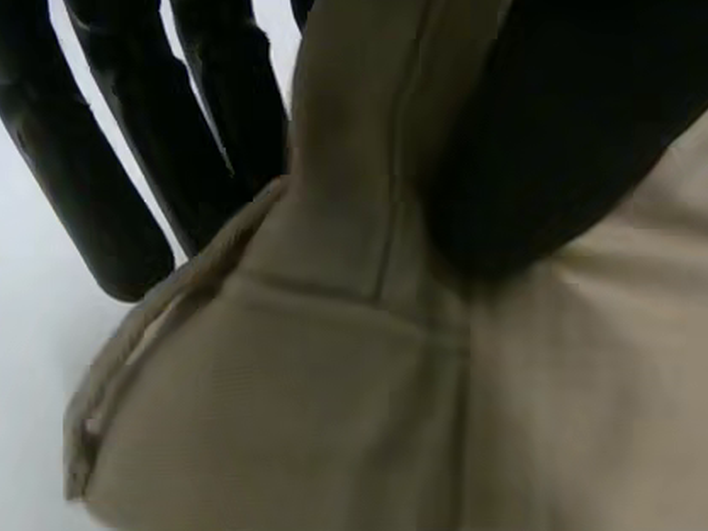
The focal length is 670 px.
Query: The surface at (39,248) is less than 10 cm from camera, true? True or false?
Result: False.
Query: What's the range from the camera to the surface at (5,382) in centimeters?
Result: 19.9 cm.
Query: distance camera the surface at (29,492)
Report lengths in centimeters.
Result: 16.7 cm.
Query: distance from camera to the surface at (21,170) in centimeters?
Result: 30.5 cm.
